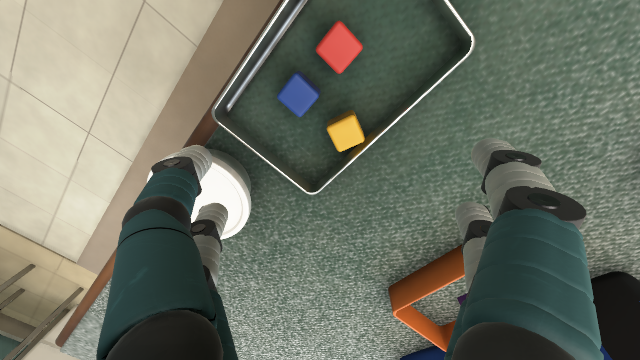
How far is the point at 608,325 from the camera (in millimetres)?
256

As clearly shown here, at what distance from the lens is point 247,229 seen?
0.949 feet

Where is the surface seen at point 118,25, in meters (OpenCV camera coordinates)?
(-0.716, -0.549, 0.871)

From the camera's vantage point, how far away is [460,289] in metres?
0.32

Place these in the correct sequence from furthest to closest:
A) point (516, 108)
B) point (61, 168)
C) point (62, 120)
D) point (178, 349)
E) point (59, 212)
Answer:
point (59, 212) → point (61, 168) → point (62, 120) → point (516, 108) → point (178, 349)

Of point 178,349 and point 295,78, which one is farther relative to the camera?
point 295,78

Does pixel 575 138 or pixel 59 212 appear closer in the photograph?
pixel 575 138

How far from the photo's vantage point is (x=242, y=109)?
221 mm

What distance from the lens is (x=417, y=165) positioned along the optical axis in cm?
23.6

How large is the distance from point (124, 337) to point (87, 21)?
1291 mm

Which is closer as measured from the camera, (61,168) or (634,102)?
(634,102)

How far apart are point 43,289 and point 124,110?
1604 mm

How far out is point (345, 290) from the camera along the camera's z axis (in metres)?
0.33

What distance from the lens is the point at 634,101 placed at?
197mm

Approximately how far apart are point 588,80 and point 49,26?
4.784ft

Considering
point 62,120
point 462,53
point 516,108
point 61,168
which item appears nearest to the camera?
point 462,53

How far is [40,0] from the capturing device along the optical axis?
84.9 cm

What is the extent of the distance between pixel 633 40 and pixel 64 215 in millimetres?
2007

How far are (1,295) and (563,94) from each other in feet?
9.87

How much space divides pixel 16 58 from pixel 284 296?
1.43 m

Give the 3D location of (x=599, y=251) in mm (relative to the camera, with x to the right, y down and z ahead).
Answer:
(310, 79, 271)

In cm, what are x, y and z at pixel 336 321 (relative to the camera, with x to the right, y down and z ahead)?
(2.5, 21.1, 36.6)

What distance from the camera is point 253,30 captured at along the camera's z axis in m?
0.84
